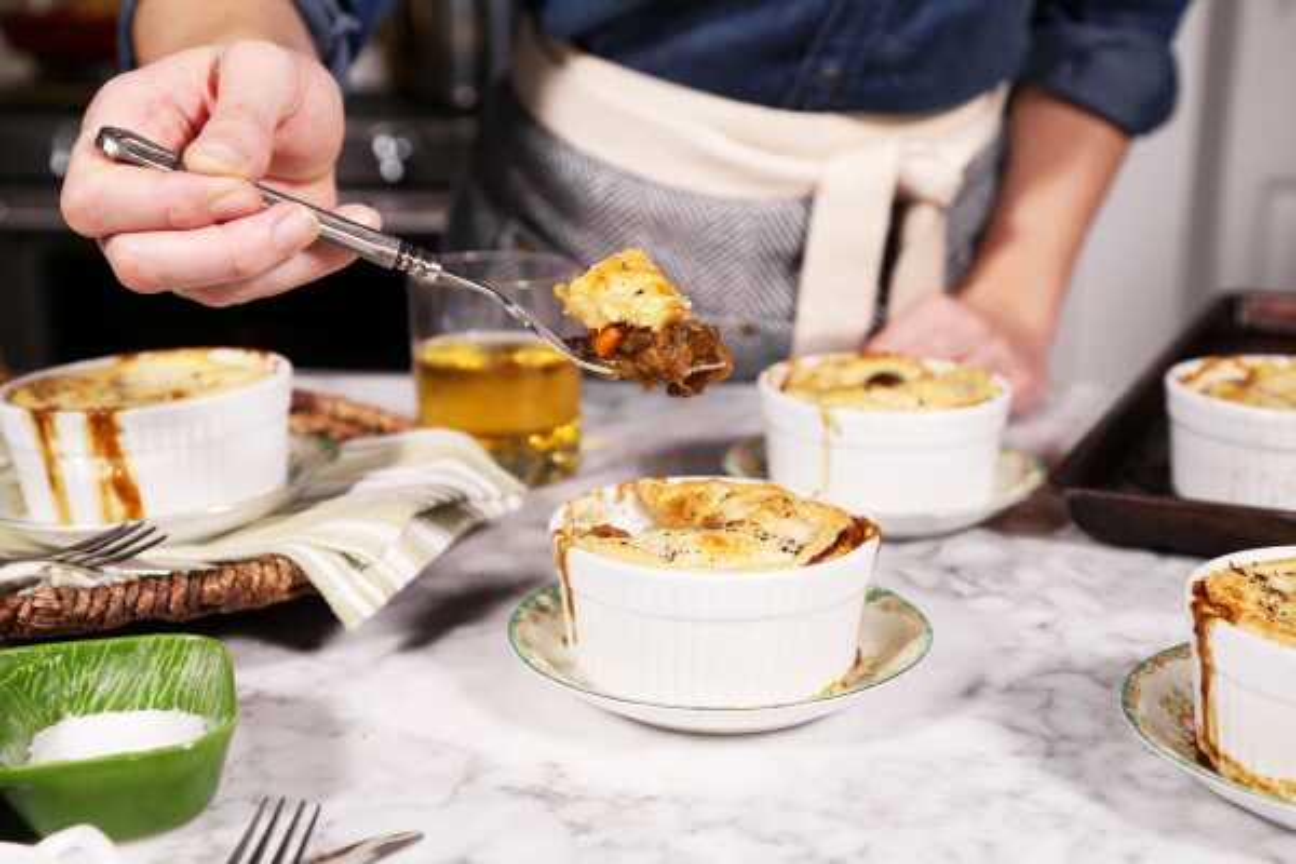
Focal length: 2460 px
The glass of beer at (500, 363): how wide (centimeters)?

6.7 centimeters

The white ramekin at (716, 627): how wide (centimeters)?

9.2 centimeters

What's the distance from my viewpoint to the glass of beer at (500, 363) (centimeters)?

107.4 centimeters

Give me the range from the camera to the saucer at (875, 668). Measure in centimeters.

82.1 centimeters

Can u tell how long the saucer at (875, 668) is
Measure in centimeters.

13.2 centimeters

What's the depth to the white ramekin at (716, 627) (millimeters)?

788 millimeters

